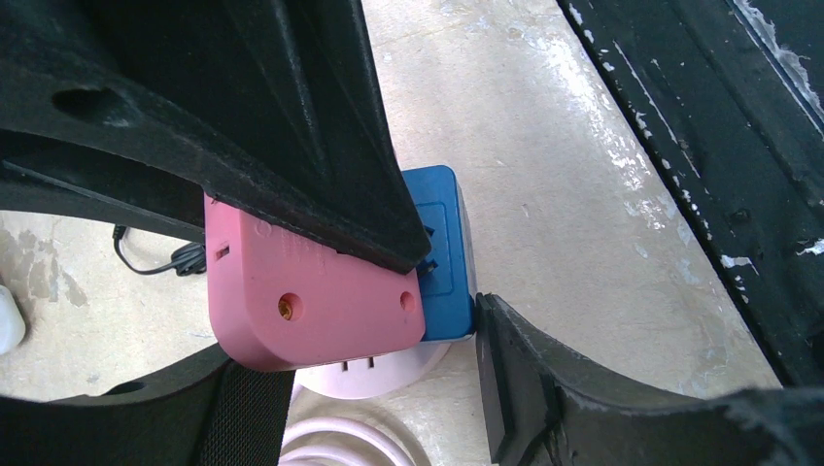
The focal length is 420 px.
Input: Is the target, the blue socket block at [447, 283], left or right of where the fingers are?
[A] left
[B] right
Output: B
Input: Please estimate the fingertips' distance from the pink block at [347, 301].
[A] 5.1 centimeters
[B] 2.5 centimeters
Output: A
